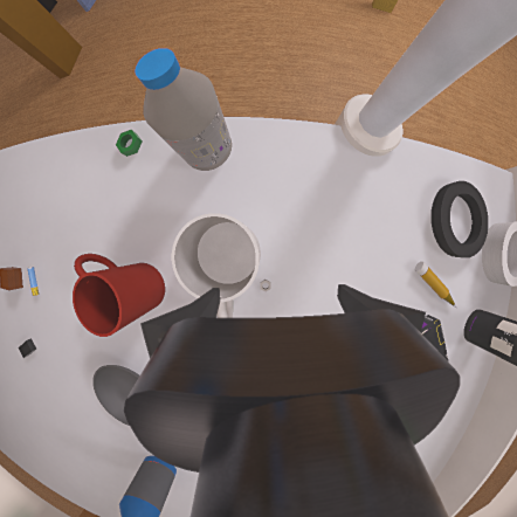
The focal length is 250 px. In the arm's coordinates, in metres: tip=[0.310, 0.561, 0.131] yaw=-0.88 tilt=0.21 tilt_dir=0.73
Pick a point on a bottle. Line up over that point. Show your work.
Bottle: pixel (184, 110)
Spot straight below the gripper: (271, 265)
Error right in the picture ~ -0.067 m
Error up in the picture ~ 0.135 m
Picture right, in the arm's axes = (cos(yaw), sin(yaw)) = (cos(-0.88), sin(-0.88)) = (0.637, -0.771)
Picture up, in the arm's axes = (-sin(yaw), cos(yaw)) = (0.771, 0.637)
Move = error right * picture right + error up * picture up = -0.067 * (0.637, -0.771) + 0.135 * (0.771, 0.637) = (0.061, 0.138) m
Goal = tip + move = (0.310, 0.561) + (0.061, 0.138) = (0.371, 0.699) m
Length of the move = sqrt(0.061**2 + 0.138**2) = 0.151 m
Lined up to begin with (within 0.02 m)? 0.151 >= 0.02, so no
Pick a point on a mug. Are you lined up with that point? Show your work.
Mug: pixel (216, 257)
Spot straight below the gripper: (271, 265)
Error right in the picture ~ -0.067 m
Error up in the picture ~ 0.011 m
Picture right, in the arm's axes = (cos(yaw), sin(yaw)) = (cos(-0.88), sin(-0.88)) = (0.637, -0.771)
Picture up, in the arm's axes = (-sin(yaw), cos(yaw)) = (0.771, 0.637)
Move = error right * picture right + error up * picture up = -0.067 * (0.637, -0.771) + 0.011 * (0.771, 0.637) = (-0.034, 0.059) m
Goal = tip + move = (0.310, 0.561) + (-0.034, 0.059) = (0.276, 0.620) m
Length of the move = sqrt((-0.034)**2 + 0.059**2) = 0.068 m
Lined up (within 0.02 m)? 0.068 >= 0.02, so no
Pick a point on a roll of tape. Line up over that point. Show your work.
Roll of tape: pixel (443, 219)
Spot straight below the gripper: (271, 265)
Error right in the picture ~ 0.240 m
Error up in the picture ~ 0.053 m
Picture right, in the arm's axes = (cos(yaw), sin(yaw)) = (cos(-0.88), sin(-0.88)) = (0.637, -0.771)
Picture up, in the arm's axes = (-sin(yaw), cos(yaw)) = (0.771, 0.637)
Move = error right * picture right + error up * picture up = 0.240 * (0.637, -0.771) + 0.053 * (0.771, 0.637) = (0.194, -0.151) m
Goal = tip + move = (0.310, 0.561) + (0.194, -0.151) = (0.504, 0.410) m
Length of the move = sqrt(0.194**2 + (-0.151)**2) = 0.246 m
Lined up to begin with (within 0.02 m)? 0.246 >= 0.02, so no
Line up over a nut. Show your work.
Nut: pixel (125, 139)
Spot straight below the gripper: (271, 265)
Error right in the picture ~ -0.202 m
Error up in the picture ~ 0.180 m
Picture right, in the arm's axes = (cos(yaw), sin(yaw)) = (cos(-0.88), sin(-0.88)) = (0.637, -0.771)
Picture up, in the arm's axes = (-sin(yaw), cos(yaw)) = (0.771, 0.637)
Move = error right * picture right + error up * picture up = -0.202 * (0.637, -0.771) + 0.180 * (0.771, 0.637) = (0.010, 0.270) m
Goal = tip + move = (0.310, 0.561) + (0.010, 0.270) = (0.320, 0.831) m
Length of the move = sqrt(0.010**2 + 0.270**2) = 0.270 m
Lined up to begin with (within 0.02 m)? 0.270 >= 0.02, so no
